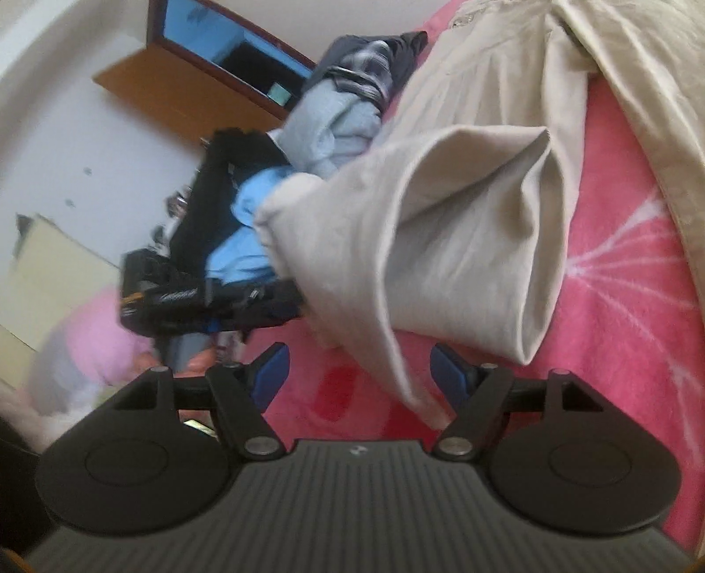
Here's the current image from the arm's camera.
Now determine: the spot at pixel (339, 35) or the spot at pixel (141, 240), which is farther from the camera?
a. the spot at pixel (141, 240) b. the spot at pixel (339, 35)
a. the spot at pixel (141, 240)
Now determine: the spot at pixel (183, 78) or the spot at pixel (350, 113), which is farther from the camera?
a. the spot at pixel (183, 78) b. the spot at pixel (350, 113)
a. the spot at pixel (183, 78)
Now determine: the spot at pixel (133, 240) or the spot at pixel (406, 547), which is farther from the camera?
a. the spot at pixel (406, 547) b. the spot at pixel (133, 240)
b. the spot at pixel (133, 240)
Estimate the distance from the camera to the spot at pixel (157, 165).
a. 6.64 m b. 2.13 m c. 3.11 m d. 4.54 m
b. 2.13 m
